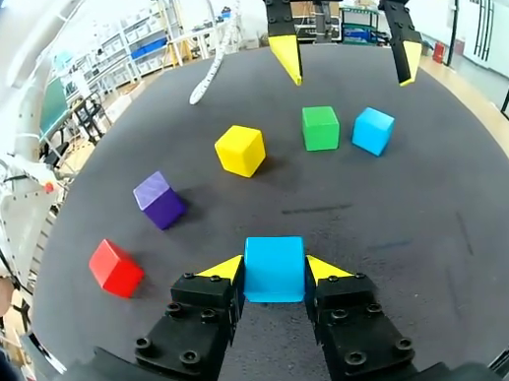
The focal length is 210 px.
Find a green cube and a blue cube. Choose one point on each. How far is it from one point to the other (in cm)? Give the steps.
Green cube: at (320, 128), depth ~ 17.5 cm
Blue cube: at (274, 264), depth ~ 9.5 cm
Difference across the image ~ 9.4 cm
Depth difference = 17.5 - 9.5 = 8.0 cm
Total distance = sqrt(difference across the image**2 + depth difference**2) = sqrt(9.4**2 + 8.0**2) = 12.3 cm
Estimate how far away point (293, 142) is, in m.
0.204
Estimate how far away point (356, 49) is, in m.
0.415
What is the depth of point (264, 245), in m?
0.102
